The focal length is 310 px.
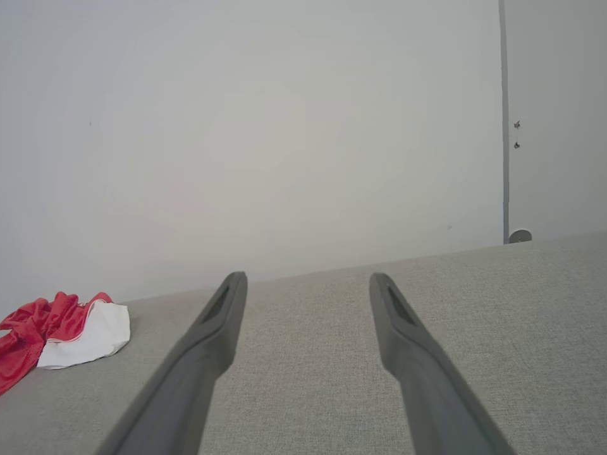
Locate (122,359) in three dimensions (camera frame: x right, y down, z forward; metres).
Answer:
(-0.233, 0.172, 0.400)

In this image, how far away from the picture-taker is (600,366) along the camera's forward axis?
0.744 feet

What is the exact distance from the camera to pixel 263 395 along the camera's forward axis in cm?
28.3

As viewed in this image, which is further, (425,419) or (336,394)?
(336,394)

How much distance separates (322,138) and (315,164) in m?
0.051

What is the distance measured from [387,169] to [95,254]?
28.05 inches

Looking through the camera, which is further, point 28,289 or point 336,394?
point 28,289

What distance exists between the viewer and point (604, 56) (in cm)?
50.7

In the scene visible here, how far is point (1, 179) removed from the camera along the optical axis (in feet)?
2.355

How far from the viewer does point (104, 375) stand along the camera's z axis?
1.248ft

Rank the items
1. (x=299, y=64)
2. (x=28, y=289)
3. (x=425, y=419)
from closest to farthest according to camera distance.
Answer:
(x=425, y=419), (x=299, y=64), (x=28, y=289)

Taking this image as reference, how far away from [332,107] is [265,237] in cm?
29.9

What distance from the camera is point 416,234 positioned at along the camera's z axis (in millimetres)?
627

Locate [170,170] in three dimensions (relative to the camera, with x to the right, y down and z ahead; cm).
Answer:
(-27.6, -11.8, 64.8)

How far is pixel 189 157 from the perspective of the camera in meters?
0.632

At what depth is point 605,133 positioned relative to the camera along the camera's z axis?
551 millimetres

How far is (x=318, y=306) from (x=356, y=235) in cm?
28.6

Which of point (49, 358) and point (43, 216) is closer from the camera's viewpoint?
point (49, 358)

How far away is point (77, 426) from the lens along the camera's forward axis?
31.4 centimetres

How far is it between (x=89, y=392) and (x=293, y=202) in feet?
1.433

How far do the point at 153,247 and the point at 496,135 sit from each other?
0.742 metres

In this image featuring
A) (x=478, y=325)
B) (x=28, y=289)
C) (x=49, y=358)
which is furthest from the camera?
(x=28, y=289)

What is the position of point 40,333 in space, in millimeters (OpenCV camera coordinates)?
(-409, 165, 474)
